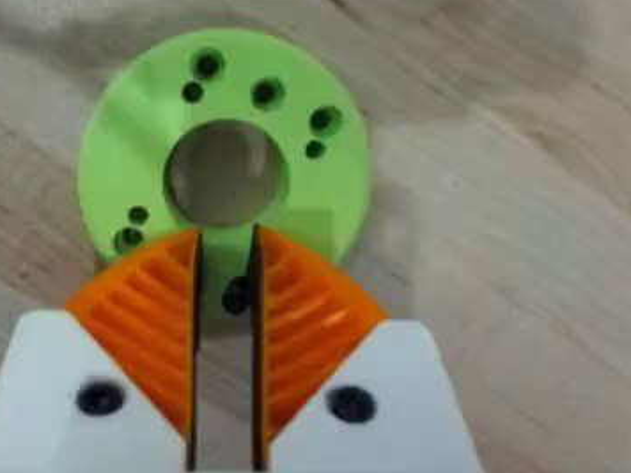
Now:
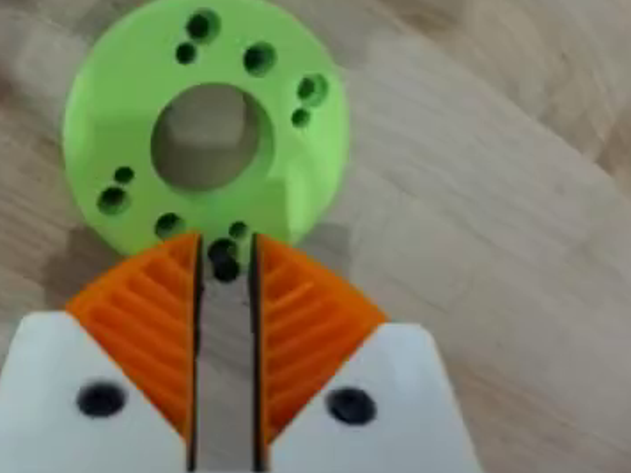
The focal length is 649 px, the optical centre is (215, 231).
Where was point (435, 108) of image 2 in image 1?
[552, 224]
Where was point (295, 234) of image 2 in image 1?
hidden
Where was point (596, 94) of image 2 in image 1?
out of view
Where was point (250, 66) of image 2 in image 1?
moved
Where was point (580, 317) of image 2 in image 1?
out of view
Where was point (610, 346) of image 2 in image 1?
out of view
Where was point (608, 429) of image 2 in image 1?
out of view
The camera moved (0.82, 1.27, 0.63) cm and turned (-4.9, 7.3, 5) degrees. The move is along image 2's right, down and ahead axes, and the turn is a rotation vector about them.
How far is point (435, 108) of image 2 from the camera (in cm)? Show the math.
Match in image 1: (552, 224)
Lens distortion: small
With the camera's turn undone = (552, 224) rotated by (4.9, -7.3, -5) degrees = (451, 146)
Shift in y = 146 - 108 = 38 px
Pixels from centre = 146 - 231 = -85 px
Depth = (focal length * move down - pixels from centre * move ahead) / shift = (649 * 1.27 - (-85) * 0.63) / 38 = (824.23 - (-53.55)) / 38 = 877.78 / 38 = 23.1 cm
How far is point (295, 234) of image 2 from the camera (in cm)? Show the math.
Match in image 1: hidden, so can't triangulate
Depth by eye ~ 21.1 cm
